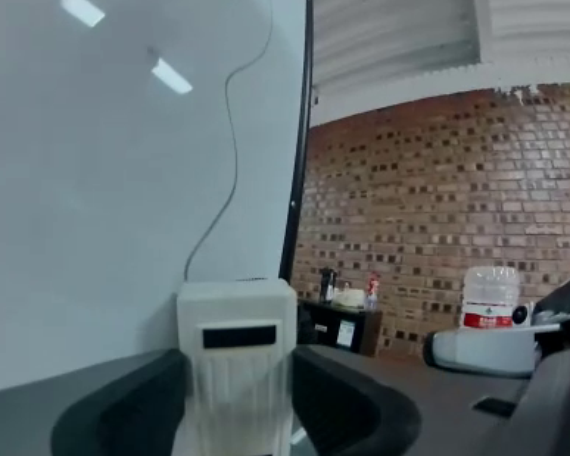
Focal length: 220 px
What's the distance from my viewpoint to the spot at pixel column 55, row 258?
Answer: 7.3 cm
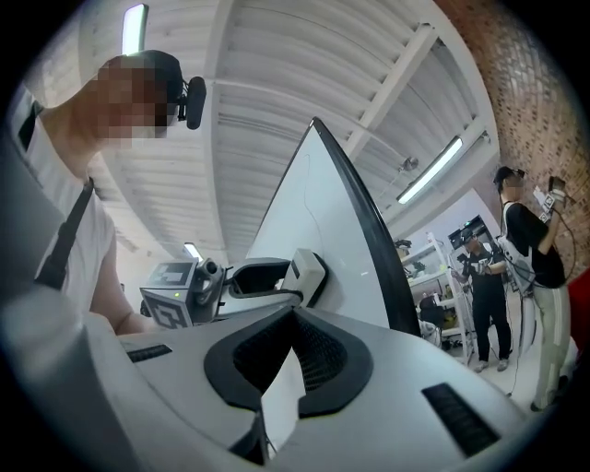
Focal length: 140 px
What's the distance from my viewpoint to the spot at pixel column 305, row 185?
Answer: 33.8 cm
